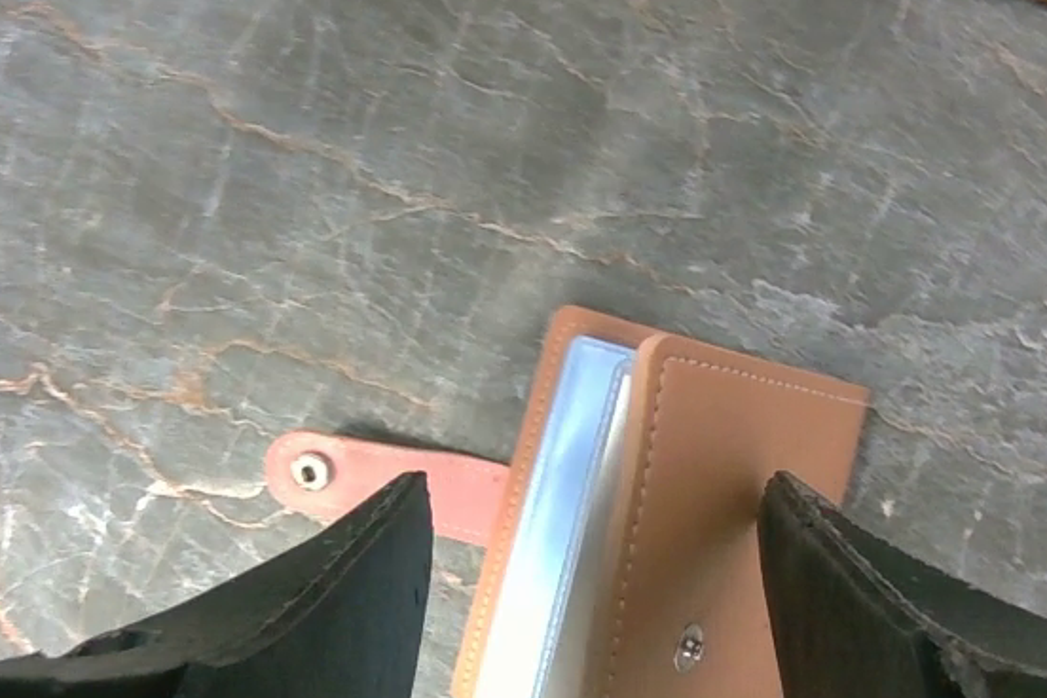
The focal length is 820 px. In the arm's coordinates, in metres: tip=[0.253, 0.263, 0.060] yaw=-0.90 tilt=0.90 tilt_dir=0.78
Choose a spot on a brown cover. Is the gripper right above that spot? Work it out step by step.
Brown cover: pixel (740, 420)
Spot straight below the gripper: (596, 487)
Offset right in the picture ≈ 0.026 m
Offset up in the picture ≈ 0.012 m
Picture right, in the arm's axes = (cos(yaw), sin(yaw)) = (cos(-0.90), sin(-0.90)) = (0.622, -0.783)
Picture up, in the arm's axes = (-sin(yaw), cos(yaw)) = (0.783, 0.622)
Move = offset right × picture right + offset up × picture up = 0.026 × (0.622, -0.783) + 0.012 × (0.783, 0.622) = (0.026, -0.013) m
Goal = tip + move = (0.253, 0.263) + (0.026, -0.013) = (0.279, 0.250) m
Distance to move = √(0.026² + (-0.013)²) = 0.029 m
Lined up (within 0.02 m)? 0.029 ≥ 0.02, so no
